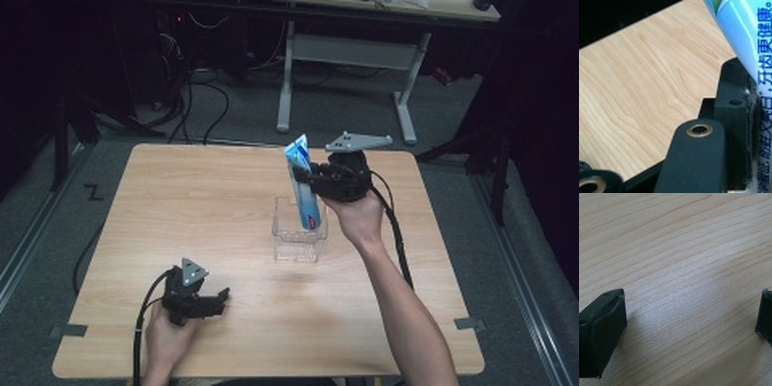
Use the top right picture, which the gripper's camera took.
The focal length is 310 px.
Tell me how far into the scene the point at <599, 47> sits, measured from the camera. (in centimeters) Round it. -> 54 centimeters
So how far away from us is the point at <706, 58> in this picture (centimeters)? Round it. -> 47 centimeters
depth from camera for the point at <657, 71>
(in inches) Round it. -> 19 inches
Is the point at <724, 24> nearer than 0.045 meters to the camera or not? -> No
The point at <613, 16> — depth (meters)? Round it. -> 0.78 meters
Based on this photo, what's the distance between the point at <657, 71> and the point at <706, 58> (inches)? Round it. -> 3 inches
